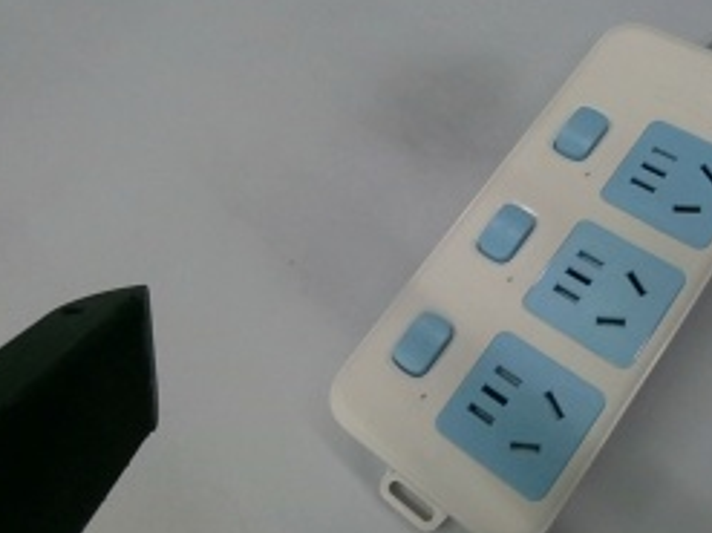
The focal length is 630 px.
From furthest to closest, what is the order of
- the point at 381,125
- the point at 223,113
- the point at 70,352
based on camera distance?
the point at 223,113
the point at 381,125
the point at 70,352

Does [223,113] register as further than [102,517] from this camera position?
Yes

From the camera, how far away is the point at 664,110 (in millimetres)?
190

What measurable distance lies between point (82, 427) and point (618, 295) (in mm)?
143

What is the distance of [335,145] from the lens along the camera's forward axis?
0.249 m

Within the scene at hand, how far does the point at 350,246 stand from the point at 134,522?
117 mm

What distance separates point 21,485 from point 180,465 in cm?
15.4

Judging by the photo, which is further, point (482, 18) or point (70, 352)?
point (482, 18)

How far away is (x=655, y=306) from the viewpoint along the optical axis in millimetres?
168

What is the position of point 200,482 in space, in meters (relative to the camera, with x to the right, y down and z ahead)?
(-0.051, 0.071, 0.209)

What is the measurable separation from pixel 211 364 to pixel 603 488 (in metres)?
0.134

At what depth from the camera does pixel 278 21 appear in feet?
0.934

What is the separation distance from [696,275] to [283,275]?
5.35 inches

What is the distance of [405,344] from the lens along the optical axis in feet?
0.590

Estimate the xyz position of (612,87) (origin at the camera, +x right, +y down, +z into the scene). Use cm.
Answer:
(8.3, -5.8, 19.8)

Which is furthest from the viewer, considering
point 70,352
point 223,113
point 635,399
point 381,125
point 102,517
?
point 223,113

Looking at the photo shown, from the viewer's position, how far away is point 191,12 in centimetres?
30.0

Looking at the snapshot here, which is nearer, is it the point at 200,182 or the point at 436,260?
the point at 436,260

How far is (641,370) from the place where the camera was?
0.534ft

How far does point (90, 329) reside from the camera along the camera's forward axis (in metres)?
0.079

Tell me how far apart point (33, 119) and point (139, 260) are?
0.338 feet

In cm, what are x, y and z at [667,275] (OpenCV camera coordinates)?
(8.7, 0.2, 17.0)

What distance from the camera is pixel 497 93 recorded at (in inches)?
9.51
